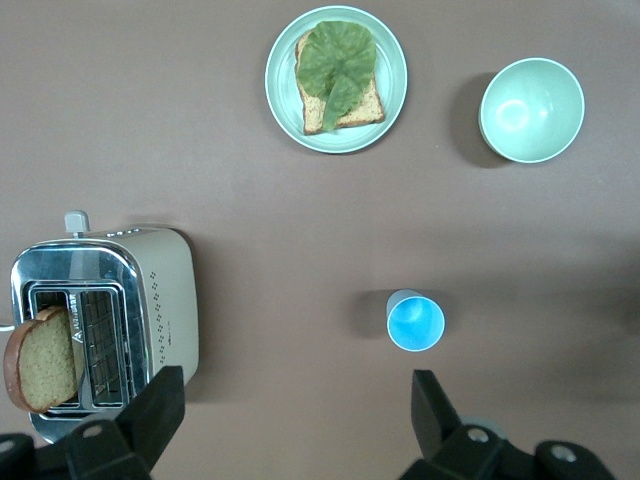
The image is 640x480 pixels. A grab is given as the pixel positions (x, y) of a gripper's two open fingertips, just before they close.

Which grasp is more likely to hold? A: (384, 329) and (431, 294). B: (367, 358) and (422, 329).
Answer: A

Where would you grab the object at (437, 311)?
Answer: [[383, 329], [435, 298]]

